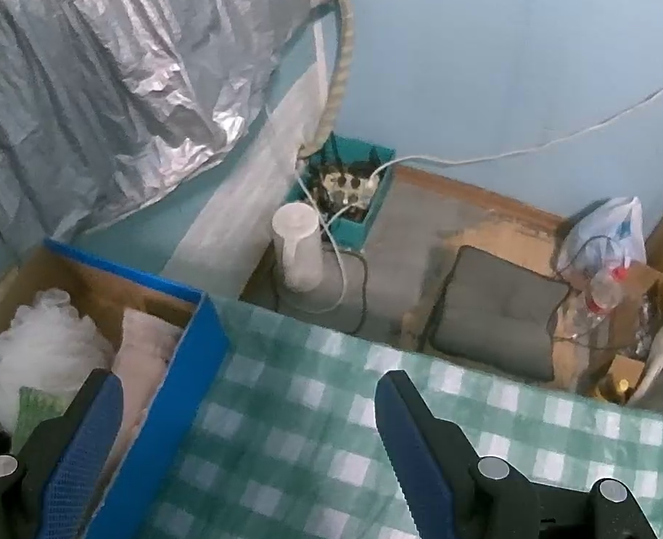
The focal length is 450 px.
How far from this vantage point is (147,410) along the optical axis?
0.321m

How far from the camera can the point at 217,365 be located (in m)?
0.452

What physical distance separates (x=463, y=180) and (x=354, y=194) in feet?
1.255

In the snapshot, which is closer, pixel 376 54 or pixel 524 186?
pixel 376 54

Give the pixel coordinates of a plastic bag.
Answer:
(606, 231)

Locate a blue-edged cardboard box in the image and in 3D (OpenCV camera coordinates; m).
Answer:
(189, 376), at (-0.128, 0.099, 0.387)

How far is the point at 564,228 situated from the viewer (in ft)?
4.528

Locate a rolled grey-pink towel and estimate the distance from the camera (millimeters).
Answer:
(146,347), 349 millimeters

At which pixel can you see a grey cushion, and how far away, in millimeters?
[497, 314], 985 millimeters

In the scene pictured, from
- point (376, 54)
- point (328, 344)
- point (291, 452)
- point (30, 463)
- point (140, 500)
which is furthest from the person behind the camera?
point (376, 54)

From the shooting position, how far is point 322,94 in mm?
1358

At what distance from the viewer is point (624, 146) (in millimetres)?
1052

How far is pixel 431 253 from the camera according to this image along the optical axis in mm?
1386

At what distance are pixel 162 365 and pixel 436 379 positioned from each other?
27.2cm

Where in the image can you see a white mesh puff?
(44, 339)

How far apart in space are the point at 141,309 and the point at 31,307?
0.429 ft

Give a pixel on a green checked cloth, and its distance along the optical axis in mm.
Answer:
[305,506], 381 mm

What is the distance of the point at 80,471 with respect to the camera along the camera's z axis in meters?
0.078

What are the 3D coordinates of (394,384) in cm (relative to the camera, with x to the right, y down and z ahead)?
(1.7, 2.9, 11.1)

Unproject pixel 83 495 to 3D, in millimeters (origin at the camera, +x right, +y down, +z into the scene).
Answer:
(-52, 50, 77)

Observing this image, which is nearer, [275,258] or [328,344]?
[328,344]

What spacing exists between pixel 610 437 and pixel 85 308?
64.1 centimetres

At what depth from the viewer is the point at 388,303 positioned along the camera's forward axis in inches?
51.18
